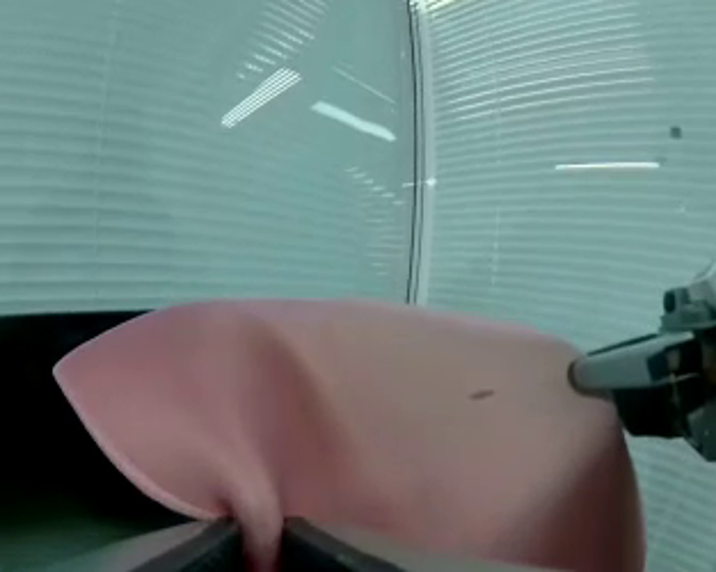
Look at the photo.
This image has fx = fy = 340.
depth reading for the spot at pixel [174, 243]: 0.415 m
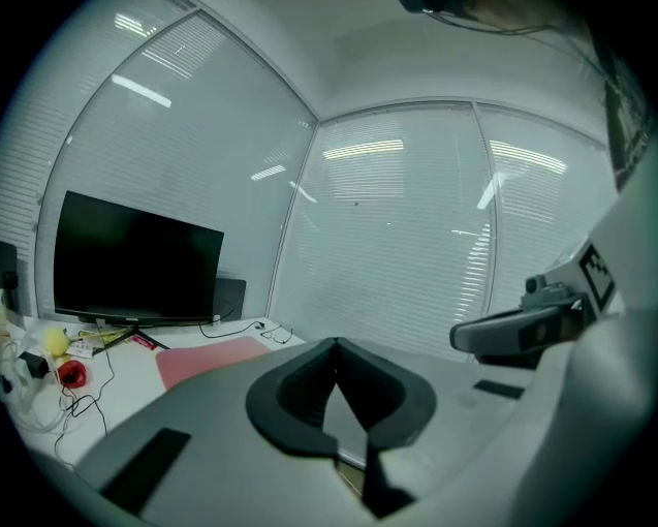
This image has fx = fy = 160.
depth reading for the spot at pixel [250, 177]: 0.762 m
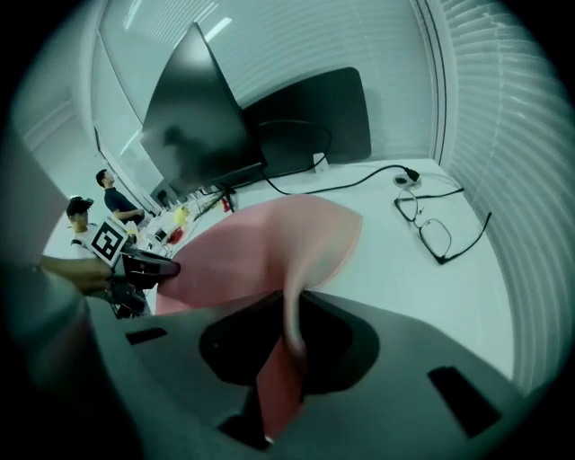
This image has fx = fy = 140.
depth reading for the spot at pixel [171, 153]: 0.344 m
